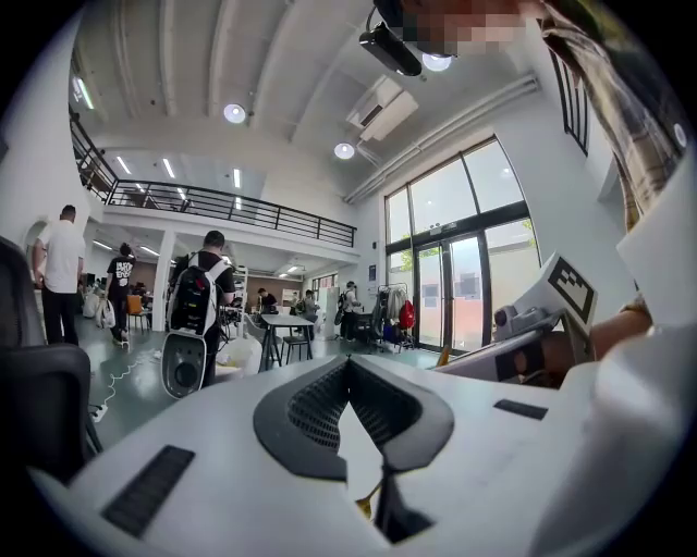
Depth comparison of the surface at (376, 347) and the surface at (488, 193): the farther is the surface at (376, 347).
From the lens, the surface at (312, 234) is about 4.66m away.
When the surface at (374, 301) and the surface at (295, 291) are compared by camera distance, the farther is the surface at (295, 291).
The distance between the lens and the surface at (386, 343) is 3.75m.
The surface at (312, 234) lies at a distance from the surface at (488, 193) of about 4.40m.
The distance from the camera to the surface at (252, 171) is 4.20m.
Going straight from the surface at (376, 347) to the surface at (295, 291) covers 4.85m.
